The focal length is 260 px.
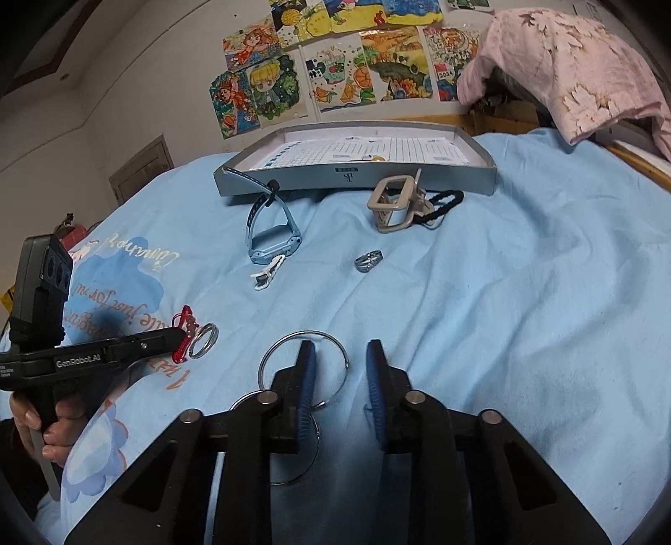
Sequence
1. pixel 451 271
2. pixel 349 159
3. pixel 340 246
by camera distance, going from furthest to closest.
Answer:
pixel 349 159
pixel 340 246
pixel 451 271

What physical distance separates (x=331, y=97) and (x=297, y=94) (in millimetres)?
162

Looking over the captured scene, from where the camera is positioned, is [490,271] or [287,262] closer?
[490,271]

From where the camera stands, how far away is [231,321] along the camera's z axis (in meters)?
0.162

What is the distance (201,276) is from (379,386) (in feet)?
0.691

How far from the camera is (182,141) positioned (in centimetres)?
118.3

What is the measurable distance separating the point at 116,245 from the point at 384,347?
38.1 centimetres

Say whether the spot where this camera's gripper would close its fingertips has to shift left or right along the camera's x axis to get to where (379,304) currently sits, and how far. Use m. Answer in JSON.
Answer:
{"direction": "right", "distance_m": 0.020}

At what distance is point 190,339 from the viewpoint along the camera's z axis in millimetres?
161

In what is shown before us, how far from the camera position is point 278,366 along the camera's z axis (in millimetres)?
118

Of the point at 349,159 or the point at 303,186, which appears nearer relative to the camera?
the point at 303,186

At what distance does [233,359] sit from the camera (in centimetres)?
13.1

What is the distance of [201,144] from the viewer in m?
1.182

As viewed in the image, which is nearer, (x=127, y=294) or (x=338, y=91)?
(x=127, y=294)

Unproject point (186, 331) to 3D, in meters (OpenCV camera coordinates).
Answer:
(-0.113, 0.036, 0.168)

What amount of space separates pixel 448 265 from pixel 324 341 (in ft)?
0.271

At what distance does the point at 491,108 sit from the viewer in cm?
63.5

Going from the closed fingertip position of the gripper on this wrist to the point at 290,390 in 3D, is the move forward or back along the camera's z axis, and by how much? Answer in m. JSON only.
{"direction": "back", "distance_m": 0.042}

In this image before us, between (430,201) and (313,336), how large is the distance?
0.599 feet

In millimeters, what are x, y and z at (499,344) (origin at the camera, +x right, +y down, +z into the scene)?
(71, 27, 96)

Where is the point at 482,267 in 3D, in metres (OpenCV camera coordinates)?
(0.084, -0.009, 0.132)

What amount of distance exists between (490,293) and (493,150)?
0.295 meters

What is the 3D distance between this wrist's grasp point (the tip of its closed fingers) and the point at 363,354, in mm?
20

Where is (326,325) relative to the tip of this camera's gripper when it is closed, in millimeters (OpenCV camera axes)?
(-7, -15, 3)

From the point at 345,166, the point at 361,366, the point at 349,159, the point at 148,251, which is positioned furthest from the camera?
the point at 349,159

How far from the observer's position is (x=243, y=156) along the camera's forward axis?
0.361 meters

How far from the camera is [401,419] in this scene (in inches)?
2.88
